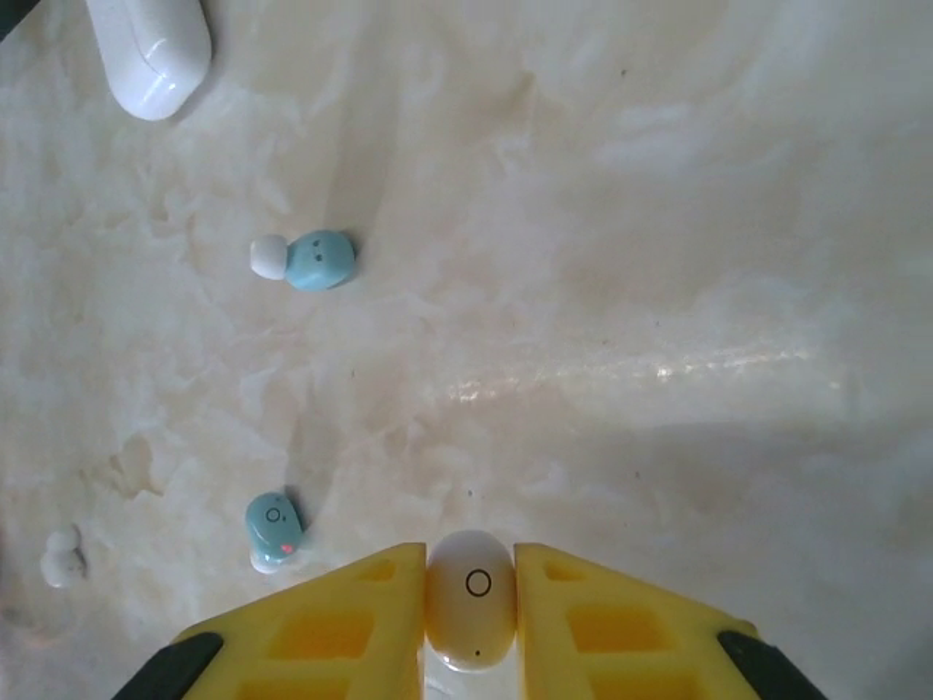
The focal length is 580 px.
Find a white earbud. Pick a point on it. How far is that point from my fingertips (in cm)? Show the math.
Where the fingertips would meet: at (470, 572), depth ≈ 9.3 cm
White earbud: at (470, 610), depth ≈ 8.9 cm
Ahead = object depth − fingertip depth = 8.9 − 9.3 = -0.4 cm
Right of the fingertips ≈ 0.0 cm
Down from the fingertips ≈ 0.4 cm
Straight-line distance = √(ahead² + right² + down²) = √((-0.4)² + 0.0² + 0.4²) = 0.6 cm
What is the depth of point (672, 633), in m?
0.063
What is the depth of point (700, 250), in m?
0.110
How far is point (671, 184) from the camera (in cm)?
11.2
